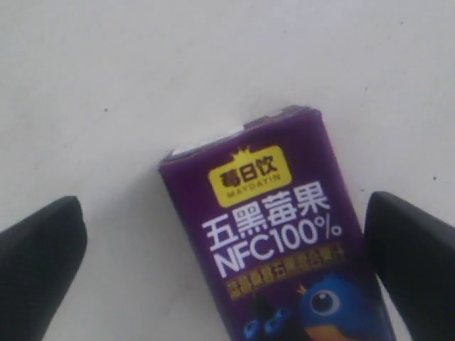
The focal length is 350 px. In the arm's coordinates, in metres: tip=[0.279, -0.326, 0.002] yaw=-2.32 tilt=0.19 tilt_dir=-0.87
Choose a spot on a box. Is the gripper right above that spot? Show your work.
Box: pixel (274, 235)
Going straight down, the gripper lands at: (231, 247)
Offset right in the picture ~ 0.012 m
Offset up in the picture ~ 0.011 m
Picture right, in the arm's axes = (cos(yaw), sin(yaw)) = (cos(-2.32), sin(-2.32)) = (-0.681, -0.732)
Picture up, in the arm's axes = (-sin(yaw), cos(yaw)) = (0.732, -0.681)
Move = offset right * picture right + offset up * picture up = 0.012 * (-0.681, -0.732) + 0.011 * (0.732, -0.681) = (0.000, -0.016) m
Goal = tip + move = (0.279, -0.326) + (0.000, -0.016) = (0.279, -0.342) m
Distance to move = sqrt(0.000**2 + (-0.016)**2) = 0.016 m
Lined up (within 0.02 m)? 0.016 < 0.02, so yes
